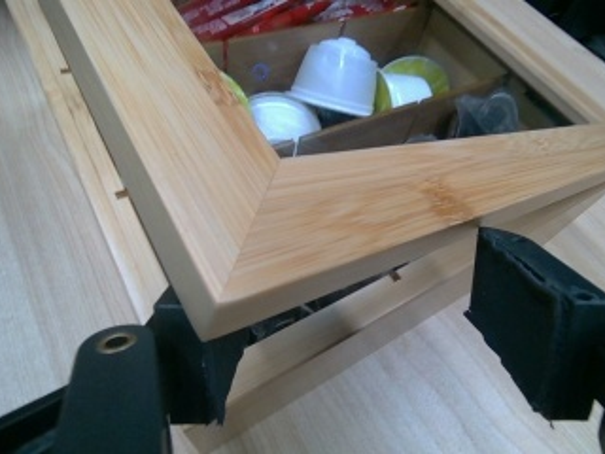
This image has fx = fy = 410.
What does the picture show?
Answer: Black gripper fingers beside the partly raised lid of a compartmented wooden box holding small capsule-like items and red packets.
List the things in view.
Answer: Wooden box, framed lid, capsule-like items, red packets, black gripper fingers, wood-grain surface
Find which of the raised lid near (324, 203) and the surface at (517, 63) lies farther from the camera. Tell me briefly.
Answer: The more distant is the surface at (517, 63).
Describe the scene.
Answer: A wooden box with a partly raised, framed lid sits on a light wood-grain surface. Inside are compartments holding white and yellow-green capsule-like items and red packets. Two black gripper fingers are at the lower edge of the view, near the lid.
